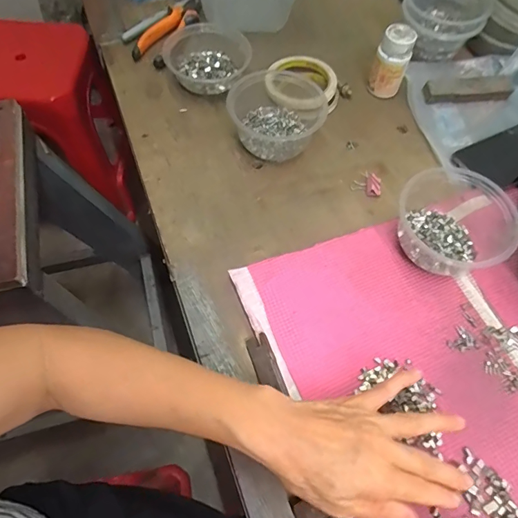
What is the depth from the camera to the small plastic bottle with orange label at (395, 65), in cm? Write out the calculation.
Opposite edges: (405, 24), (377, 97)
Physical size across the line of sight ≈ 10.5 cm
Size in pixels = √((405 - 377)² + (97 - 24)²) = 78 px
Focal length ≈ 420 px
Depth = focal length · physical size / size in pixels = 420 · 10.5 / 78 = 56.5 cm
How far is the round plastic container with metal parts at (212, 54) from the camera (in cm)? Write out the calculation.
Opposite edges: (161, 55), (252, 55)
Physical size across the line of sight ≈ 12.4 cm
Size in pixels = 252 - 161 = 91 px
Depth = focal length · physical size / size in pixels = 420 · 12.4 / 91 = 57.2 cm
